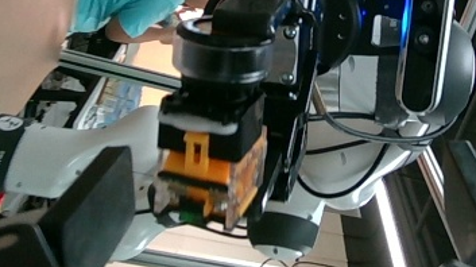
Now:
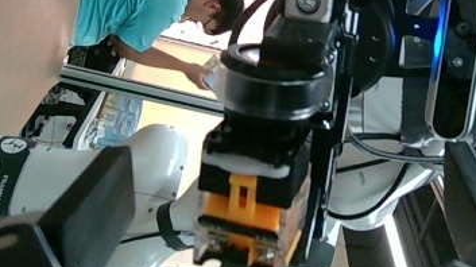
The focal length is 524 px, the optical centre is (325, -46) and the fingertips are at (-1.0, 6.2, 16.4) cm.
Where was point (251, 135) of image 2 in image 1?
[203, 97]
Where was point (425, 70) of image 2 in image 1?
[395, 49]
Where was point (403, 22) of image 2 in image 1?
[374, 2]
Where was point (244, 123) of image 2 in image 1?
[197, 87]
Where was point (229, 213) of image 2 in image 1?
[185, 168]
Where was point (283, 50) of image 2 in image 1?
[234, 21]
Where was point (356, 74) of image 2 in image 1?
[324, 51]
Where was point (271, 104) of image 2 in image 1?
[221, 69]
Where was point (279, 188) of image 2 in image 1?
[229, 144]
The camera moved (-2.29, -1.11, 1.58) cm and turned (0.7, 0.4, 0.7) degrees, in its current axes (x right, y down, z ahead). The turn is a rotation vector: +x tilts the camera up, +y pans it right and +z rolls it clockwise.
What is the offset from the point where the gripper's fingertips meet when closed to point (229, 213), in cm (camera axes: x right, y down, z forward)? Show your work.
Match in image 1: (185, 168)
Lens distortion: small
With the camera's turn undone = (185, 168) rotated by (-0.7, -0.4, -0.7) degrees = (183, 178)
Parallax in x = 183 - 229 = -46 px
Pixels from centre = 183 - 325 = -142 px
Depth = (focal length * move right - pixels from centre * move ahead) / parallax = (524 * (-2.29) - (-142) * 1.58) / (-46) = (-1199.96 - (-224.36)) / (-46) = -975.6 / (-46) = 21.2 cm
Right of the camera = (x - centre x) * depth / focal length = (229 - 325) * 21.2 / 524 = -3.9 cm
Down from the camera = (y - centre y) * depth / focal length = (213 - (-46)) * 21.2 / 524 = 10.5 cm
Offset = (right, down, depth) - fingertips = (-3.9, 10.5, 21.2) - (-1.0, 6.2, 16.4) = (-2.9, 4.3, 4.8) cm
Between the fingers? no
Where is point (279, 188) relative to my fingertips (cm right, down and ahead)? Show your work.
Match in image 1: (229, 144)
Lens distortion: small
With the camera's turn undone = (229, 144) rotated by (-0.7, -0.4, -0.7) degrees = (227, 153)
Parallax in x = 227 - 279 = -52 px
Pixels from centre = 227 - 325 = -98 px
Depth = (focal length * move right - pixels from centre * move ahead) / parallax = (524 * (-2.29) - (-98) * 1.58) / (-52) = (-1199.96 - (-154.84)) / (-52) = -1045.12 / (-52) = 20.1 cm
Right of the camera = (x - centre x) * depth / focal length = (279 - 325) * 20.1 / 524 = -1.8 cm
Down from the camera = (y - centre y) * depth / focal length = (188 - (-46)) * 20.1 / 524 = 9.0 cm
Offset = (right, down, depth) - fingertips = (-1.8, 9.0, 20.1) - (-1.0, 6.2, 16.4) = (-0.8, 2.8, 3.7) cm
Between the fingers? no
